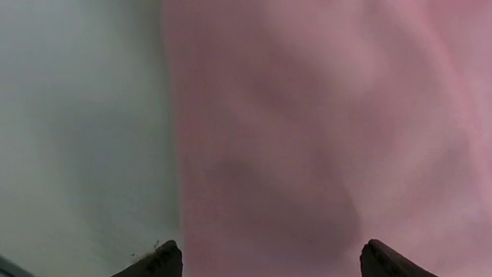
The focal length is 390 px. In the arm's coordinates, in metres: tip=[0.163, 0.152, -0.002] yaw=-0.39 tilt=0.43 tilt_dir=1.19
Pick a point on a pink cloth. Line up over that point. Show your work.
Pink cloth: at (385, 94)
Where the gripper would land: (268, 229)
Gap right in the image ≈ 0.042 m
Gap up in the image ≈ 0.056 m
Image right, in the arm's axes = (cos(yaw), sin(yaw)) = (cos(-0.39), sin(-0.39)) = (0.925, -0.380)
Image up, in the arm's axes = (-sin(yaw), cos(yaw)) = (0.380, 0.925)
Move = gap right × image right + gap up × image up = 0.042 × (0.925, -0.380) + 0.056 × (0.380, 0.925) = (0.060, 0.036) m
Target = tip + move = (0.163, 0.152) + (0.060, 0.036) = (0.223, 0.188) m
Length of the move = √(0.060² + 0.036²) = 0.070 m
Lined up already (within 0.02 m)? 0.070 ≥ 0.02, so no
